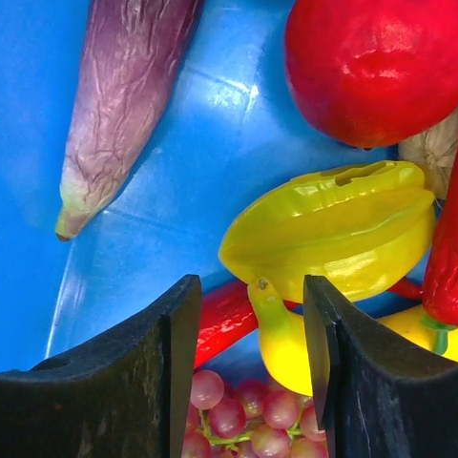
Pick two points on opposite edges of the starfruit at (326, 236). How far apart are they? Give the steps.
Actual span ≈ 9.7 cm
Edges: (219, 252), (434, 221)
Span in pixels = √((434 − 219)² + (252 − 221)²) = 217 px
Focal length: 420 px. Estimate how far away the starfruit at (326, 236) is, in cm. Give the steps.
Distance = focal length × actual span ÷ span in pixels = 420 × 9.7 ÷ 217 = 18.8 cm
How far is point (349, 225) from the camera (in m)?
0.17
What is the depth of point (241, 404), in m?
0.20
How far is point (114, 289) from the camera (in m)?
0.21
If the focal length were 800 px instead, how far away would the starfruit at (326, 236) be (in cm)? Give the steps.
Distance = focal length × actual span ÷ span in pixels = 800 × 9.7 ÷ 217 = 35.8 cm
